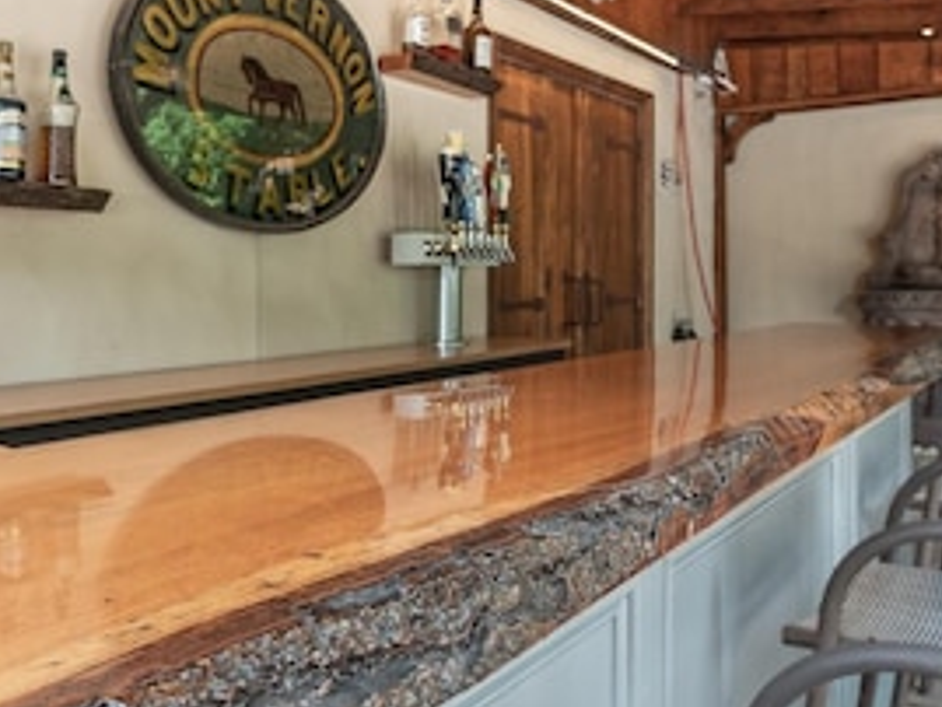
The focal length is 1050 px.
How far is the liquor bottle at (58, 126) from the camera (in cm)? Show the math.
Endpoints: (62, 48), (59, 186)
Real size ~ 28.9 cm
Size in pixels = sqrt((62 - 59)**2 + (186 - 48)**2) = 138 px
Distance from the camera = focal length * real size / size in pixels = 1050 * 28.9 / 138 = 219.9 cm
